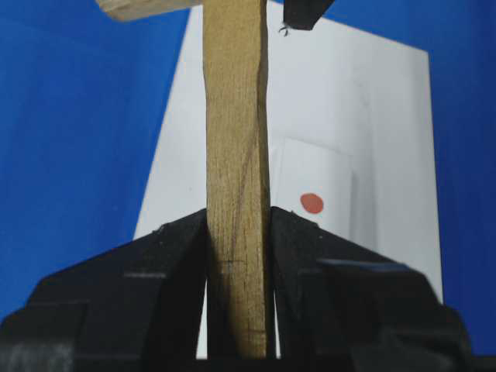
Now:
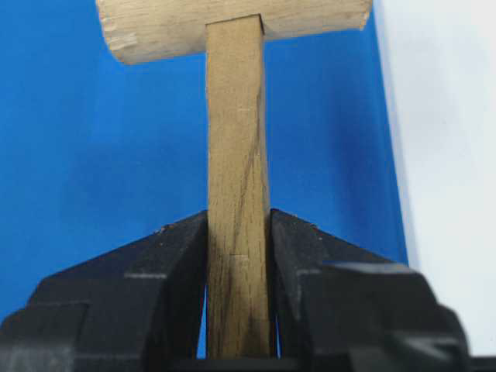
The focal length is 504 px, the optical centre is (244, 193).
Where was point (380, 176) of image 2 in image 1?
[128, 221]
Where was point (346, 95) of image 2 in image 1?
[125, 143]
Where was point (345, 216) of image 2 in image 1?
[81, 250]
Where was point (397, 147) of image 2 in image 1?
[150, 199]
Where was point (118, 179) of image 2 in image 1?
out of view
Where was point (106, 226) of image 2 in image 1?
out of view
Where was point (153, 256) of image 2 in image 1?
on the gripper
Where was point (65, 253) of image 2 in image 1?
out of view
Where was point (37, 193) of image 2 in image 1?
out of view
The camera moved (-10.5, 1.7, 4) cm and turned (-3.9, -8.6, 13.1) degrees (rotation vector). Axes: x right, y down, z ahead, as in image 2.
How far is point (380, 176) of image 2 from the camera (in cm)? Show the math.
In image 1: (128, 221)
Lens distortion: small
With the camera's turn undone = (128, 221) rotated by (3.9, 8.6, -13.1) degrees = (210, 203)
Disparity in x = 210 - 380 = -170 px
Pixels from centre = 210 - 244 = -34 px
Depth = (focal length * move right - pixels from centre * move ahead) / disparity = (504 * (-10.5) - (-34) * 4) / (-170) = (-5292 - (-136)) / (-170) = -5156 / (-170) = 30.3 cm
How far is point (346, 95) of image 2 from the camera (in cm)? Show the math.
In image 1: (125, 143)
Lens distortion: small
With the camera's turn undone = (125, 143) rotated by (3.9, 8.6, -13.1) degrees = (190, 129)
Disparity in x = 190 - 346 = -156 px
Pixels from centre = 190 - 244 = -54 px
Depth = (focal length * move right - pixels from centre * move ahead) / disparity = (504 * (-10.5) - (-54) * 4) / (-156) = (-5292 - (-216)) / (-156) = -5076 / (-156) = 32.5 cm
